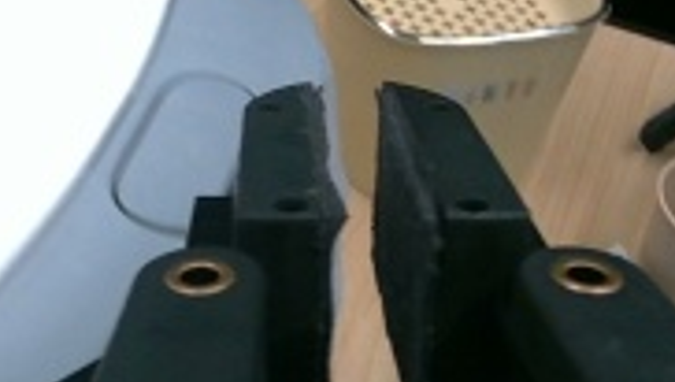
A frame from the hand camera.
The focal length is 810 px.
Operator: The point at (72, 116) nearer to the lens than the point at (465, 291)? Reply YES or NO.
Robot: NO
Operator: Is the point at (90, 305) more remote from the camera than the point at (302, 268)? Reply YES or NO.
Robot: YES
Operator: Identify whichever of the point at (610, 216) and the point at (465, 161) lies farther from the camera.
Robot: Probably the point at (610, 216).
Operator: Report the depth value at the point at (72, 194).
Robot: Estimated at 0.135 m.
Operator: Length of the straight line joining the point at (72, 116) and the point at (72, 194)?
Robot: Approximately 0.019 m.
